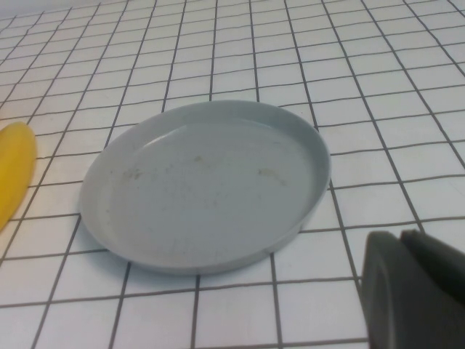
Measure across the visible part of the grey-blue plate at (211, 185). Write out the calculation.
True span ≈ 18.3 cm
Edges: (80, 201), (329, 175)
Apparent span = √((329 - 80)² + (201 - 175)²) = 250 px
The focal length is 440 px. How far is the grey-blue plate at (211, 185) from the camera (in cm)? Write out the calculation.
Distance = focal length · true span / apparent span = 440 · 18.3 / 250 = 32.2 cm
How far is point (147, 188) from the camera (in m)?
0.34
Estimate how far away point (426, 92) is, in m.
0.41
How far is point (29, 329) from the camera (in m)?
0.27
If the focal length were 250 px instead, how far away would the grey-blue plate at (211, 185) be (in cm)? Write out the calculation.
Distance = focal length · true span / apparent span = 250 · 18.3 / 250 = 18.3 cm
